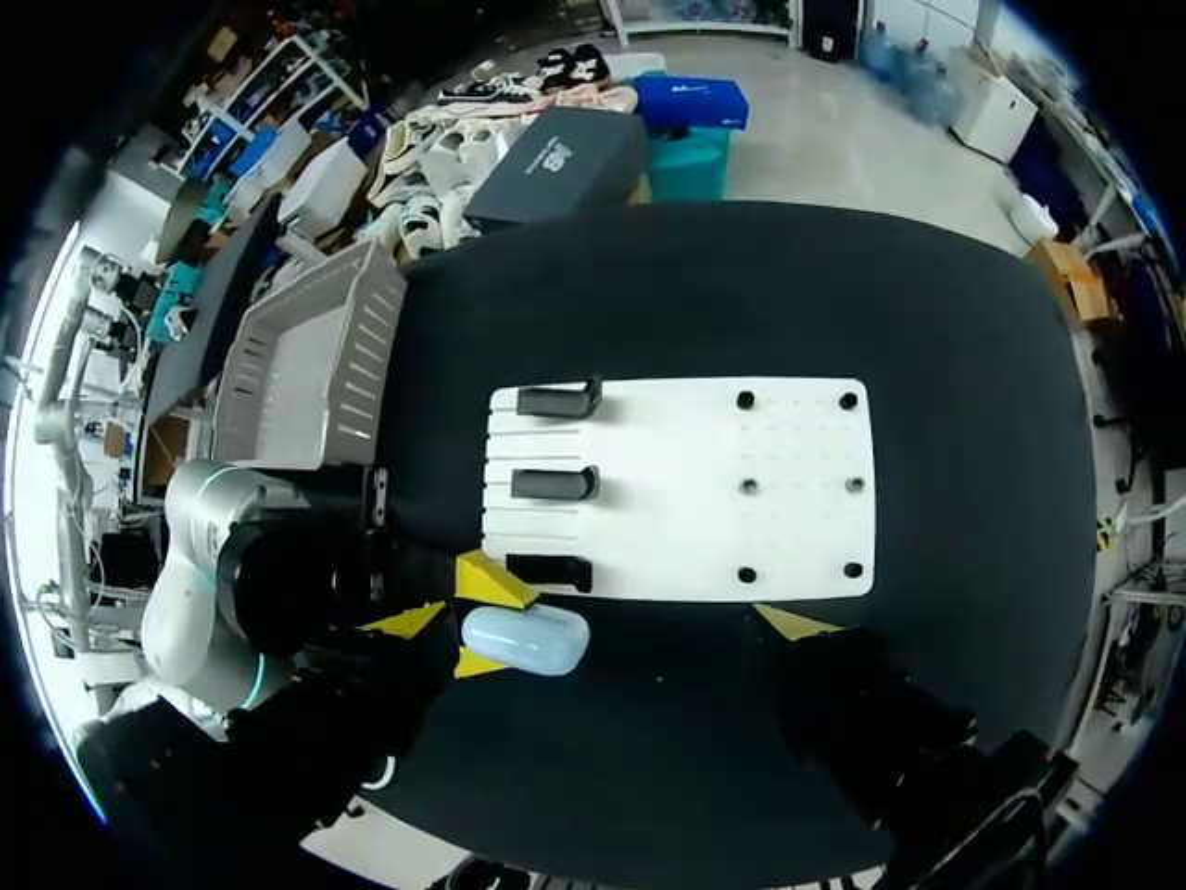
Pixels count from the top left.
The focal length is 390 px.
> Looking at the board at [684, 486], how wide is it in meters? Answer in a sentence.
The true width of the board at [684, 486] is 0.158 meters.
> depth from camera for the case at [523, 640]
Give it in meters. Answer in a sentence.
The distance between the lens and the case at [523, 640] is 0.146 meters.
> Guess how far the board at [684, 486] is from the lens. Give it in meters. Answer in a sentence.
From where the picture was taken, the board at [684, 486] is about 0.267 meters away.
